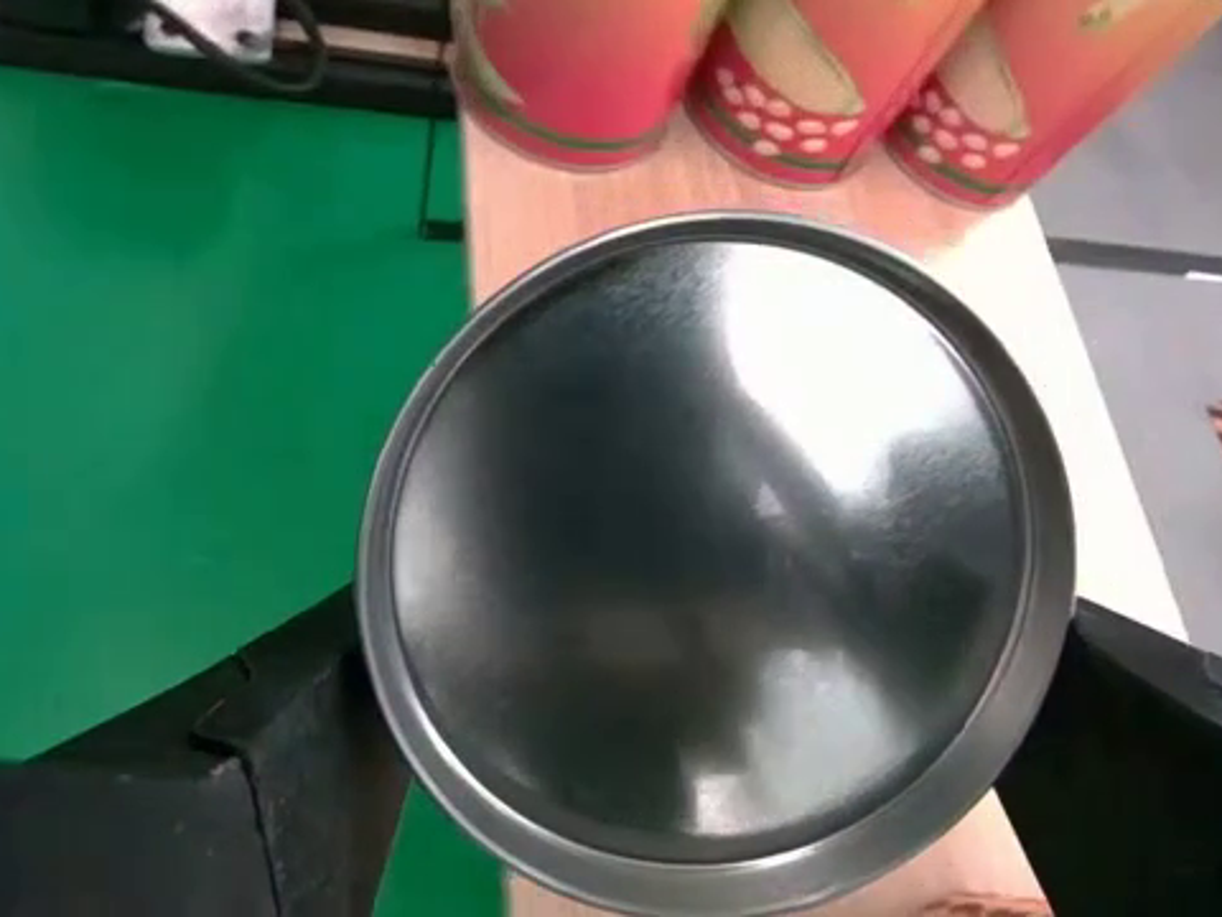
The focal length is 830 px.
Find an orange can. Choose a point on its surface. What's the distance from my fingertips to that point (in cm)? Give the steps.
Where the fingertips would meet: at (715, 599), depth ~ 10.9 cm
Orange can: at (568, 64), depth ~ 20.3 cm
Forward = object depth - fingertip depth = 20.3 - 10.9 = 9.4 cm
Right of the fingertips ~ -2.7 cm
Down from the fingertips ~ -11.5 cm
Total distance = sqrt(forward**2 + right**2 + down**2) = sqrt(9.4**2 + (-2.7)**2 + (-11.5)**2) = 15.1 cm
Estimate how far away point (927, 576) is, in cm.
8.1
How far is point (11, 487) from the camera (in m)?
0.29
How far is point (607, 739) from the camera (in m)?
0.08
